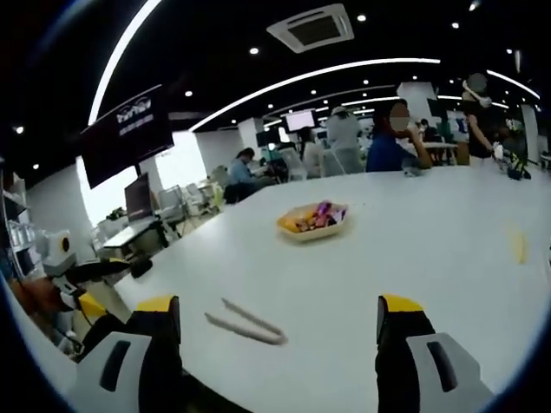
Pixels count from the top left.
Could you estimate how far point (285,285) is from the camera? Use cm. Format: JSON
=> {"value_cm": 31.4}
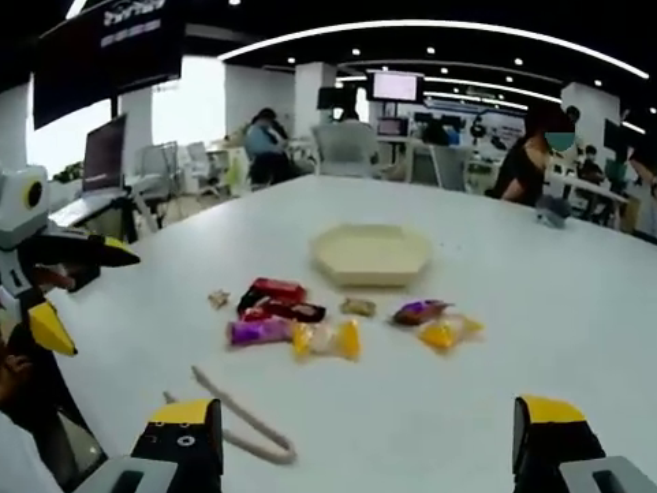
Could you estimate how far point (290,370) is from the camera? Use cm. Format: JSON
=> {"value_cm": 27.5}
